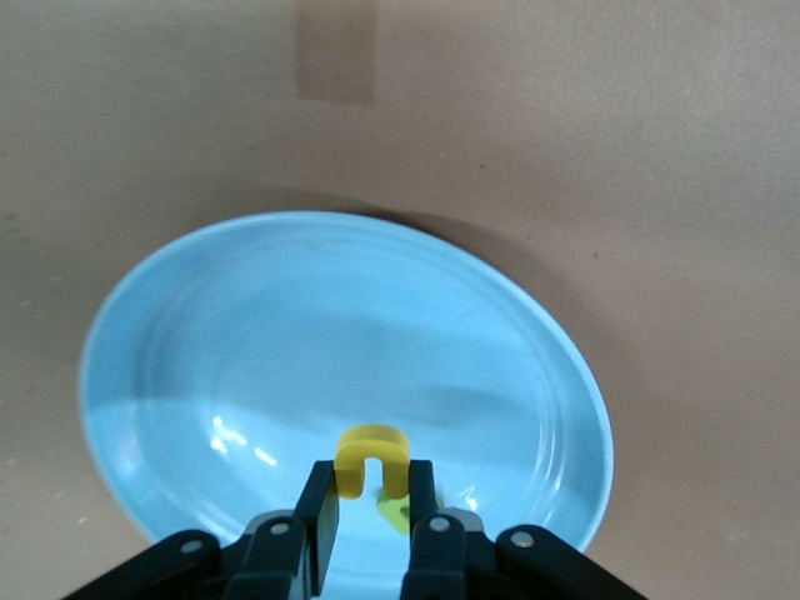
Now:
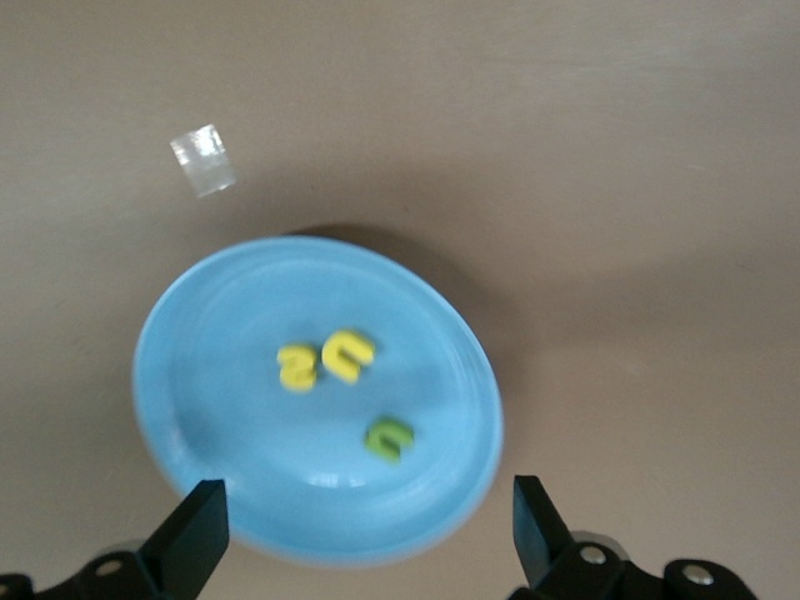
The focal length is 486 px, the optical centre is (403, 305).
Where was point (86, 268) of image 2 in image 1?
[62, 124]
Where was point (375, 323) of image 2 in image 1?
[474, 383]
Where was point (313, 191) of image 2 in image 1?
[483, 176]
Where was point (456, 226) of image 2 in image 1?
[649, 310]
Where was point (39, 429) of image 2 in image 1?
out of view
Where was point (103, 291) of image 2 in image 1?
[77, 171]
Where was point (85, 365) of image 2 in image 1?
[8, 260]
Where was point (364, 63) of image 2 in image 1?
[677, 21]
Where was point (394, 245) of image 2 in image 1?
[552, 297]
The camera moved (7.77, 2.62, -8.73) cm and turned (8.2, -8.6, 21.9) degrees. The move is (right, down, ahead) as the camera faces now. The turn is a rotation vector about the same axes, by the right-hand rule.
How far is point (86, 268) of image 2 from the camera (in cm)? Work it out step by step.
Same point in image 1: (62, 124)
Lens distortion: small
Without the rotation = (62, 124) rotated by (-8.2, 8.6, -21.9) degrees = (141, 320)
Disparity in x = 141 - 86 = 55 px
Pixels from centre = 141 - 403 = -262 px
Depth = (focal length * move right - pixels from centre * move ahead) / disparity = (486 * 7.77 - (-262) * (-8.73)) / 55 = (3776.22 - 2287.26) / 55 = 1488.96 / 55 = 27.1 cm
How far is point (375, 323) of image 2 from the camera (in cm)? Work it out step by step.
Same point in image 1: (474, 383)
Lens distortion: small
Without the rotation = (474, 383) rotated by (-8.2, 8.6, -21.9) degrees = (592, 410)
Disparity in x = 592 - 375 = 217 px
Pixels from centre = 592 - 403 = 189 px
Depth = (focal length * move right - pixels from centre * move ahead) / disparity = (486 * 7.77 - 189 * (-8.73)) / 217 = (3776.22 - (-1649.97)) / 217 = 5426.19 / 217 = 25.0 cm
